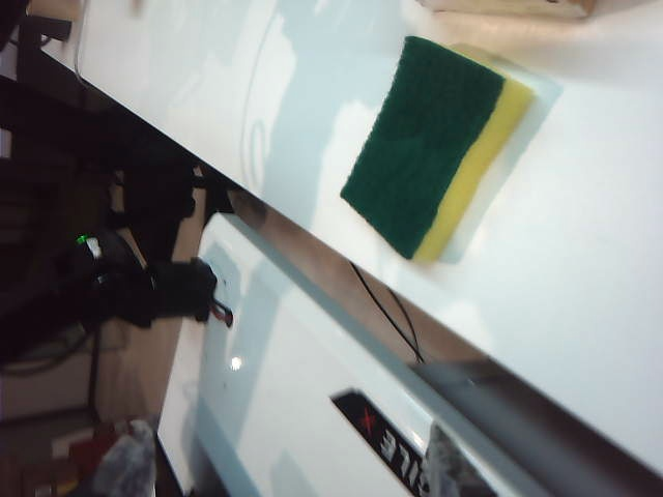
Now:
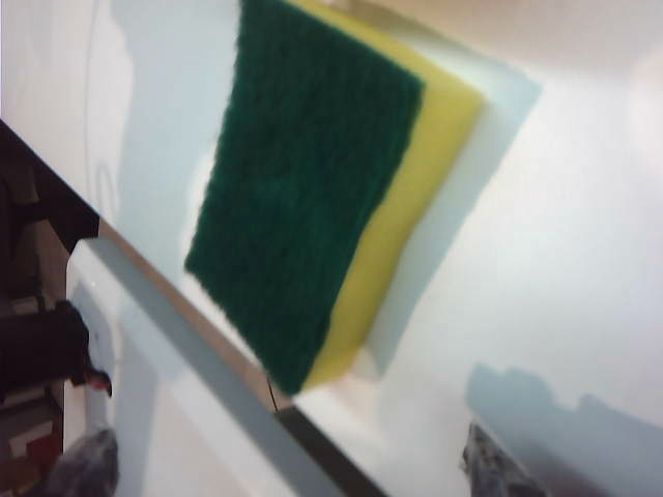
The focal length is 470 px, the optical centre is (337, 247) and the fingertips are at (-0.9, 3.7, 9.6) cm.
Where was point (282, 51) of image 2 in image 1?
[427, 65]
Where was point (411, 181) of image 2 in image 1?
[494, 130]
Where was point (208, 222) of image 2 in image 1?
[361, 165]
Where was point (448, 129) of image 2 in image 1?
[515, 105]
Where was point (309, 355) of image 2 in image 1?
[422, 231]
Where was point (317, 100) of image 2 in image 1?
[444, 90]
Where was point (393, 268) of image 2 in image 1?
[474, 189]
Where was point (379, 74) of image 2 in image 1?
[482, 74]
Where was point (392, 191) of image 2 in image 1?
[482, 135]
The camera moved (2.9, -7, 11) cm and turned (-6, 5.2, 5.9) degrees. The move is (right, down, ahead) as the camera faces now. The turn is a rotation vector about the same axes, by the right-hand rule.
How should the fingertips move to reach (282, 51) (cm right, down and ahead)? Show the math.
Match in image 1: (427, 65)
Lens distortion: small
Corrected for the turn = (427, 65) rotated by (6, -5.2, -5.9) degrees = (364, 2)
Parallax in x = 364 - 282 = 82 px
Pixels from centre = 364 - 337 = 27 px
Depth = (focal length * move right - pixels from centre * move ahead) / parallax = (470 * 2.9 - 27 * 11) / 82 = (1363 - 297) / 82 = 1066 / 82 = 13.0 cm
Right of the camera = (x - centre x) * depth / focal length = (282 - 337) * 13.0 / 470 = -1.5 cm
Down from the camera = (y - centre y) * depth / focal length = (51 - 247) * 13.0 / 470 = -5.4 cm
Offset = (right, down, depth) - fingertips = (-1.5, -5.4, 13.0) - (-0.9, 3.7, 9.6) = (-0.6, -9.1, 3.4) cm
Would closing now pinch that exact spot? no
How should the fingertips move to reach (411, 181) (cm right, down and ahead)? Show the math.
Match in image 1: (494, 130)
Lens distortion: small
Corrected for the turn = (494, 130) rotated by (6, -5.2, -5.9) degrees = (437, 66)
Parallax in y = 66 - 181 = -115 px
Pixels from centre = 66 - 247 = -181 px
Depth = (focal length * move down - pixels from centre * move ahead) / parallax = (470 * (-7) - (-181) * 11) / (-115) = (-3290 - (-1991)) / (-115) = -1299 / (-115) = 11.3 cm
Right of the camera = (x - centre x) * depth / focal length = (411 - 337) * 11.3 / 470 = 1.8 cm
Down from the camera = (y - centre y) * depth / focal length = (181 - 247) * 11.3 / 470 = -1.6 cm
Offset = (right, down, depth) - fingertips = (1.8, -1.6, 11.3) - (-0.9, 3.7, 9.6) = (2.7, -5.3, 1.7) cm
Would closing now pinch that exact spot? no
